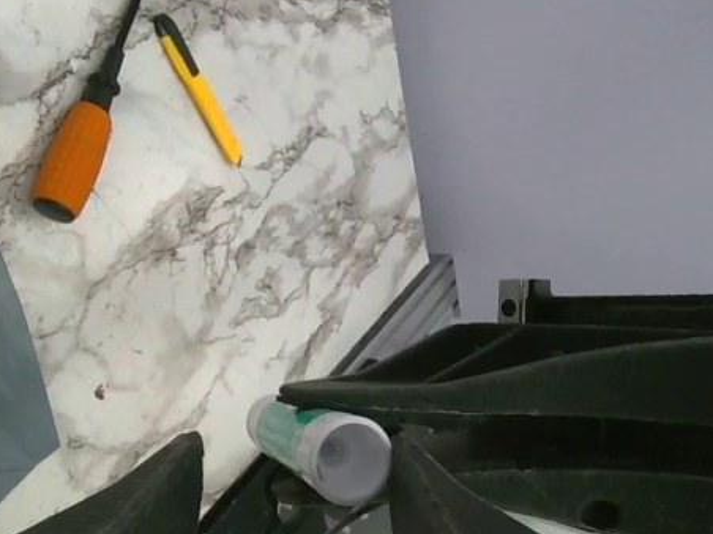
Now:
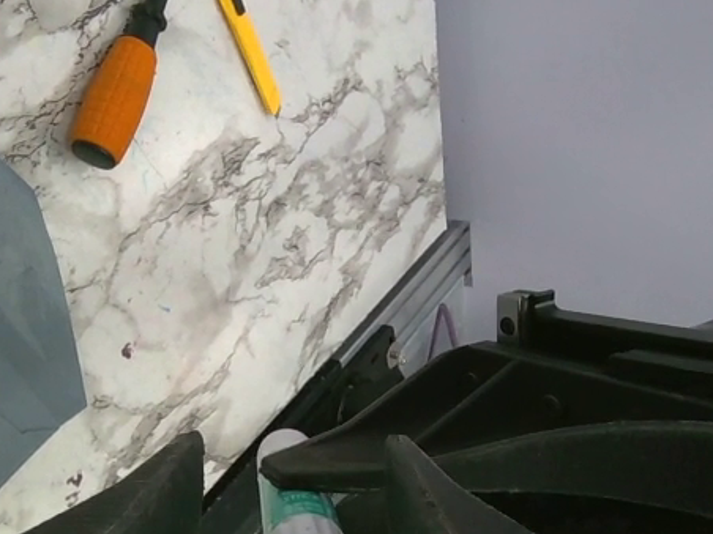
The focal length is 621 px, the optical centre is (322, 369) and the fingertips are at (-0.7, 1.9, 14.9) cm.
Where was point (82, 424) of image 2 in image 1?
[58, 464]
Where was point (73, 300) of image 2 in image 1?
[42, 346]
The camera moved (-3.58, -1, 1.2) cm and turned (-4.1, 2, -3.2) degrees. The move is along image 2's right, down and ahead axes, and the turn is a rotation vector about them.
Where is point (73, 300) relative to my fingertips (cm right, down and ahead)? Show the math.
In image 1: (42, 346)
Lens distortion: small
Without the rotation = (42, 346) rotated by (4.1, -2, 3.2) degrees = (17, 284)
Parallax in x = 17 - 73 = -56 px
Pixels from centre = 17 - 322 = -305 px
Depth = (focal length * move right - pixels from centre * move ahead) / parallax = (621 * (-3.58) - (-305) * 1.2) / (-56) = (-2223.18 - (-366)) / (-56) = -1857.18 / (-56) = 33.2 cm
Right of the camera = (x - centre x) * depth / focal length = (73 - 322) * 33.2 / 621 = -13.3 cm
Down from the camera = (y - centre y) * depth / focal length = (300 - 369) * 33.2 / 621 = -3.7 cm
From the fingertips = (right, down, depth) - fingertips = (-13.3, -3.7, 33.2) - (-0.7, 1.9, 14.9) = (-12.6, -5.6, 18.3) cm
Would closing now pinch that exact spot? no
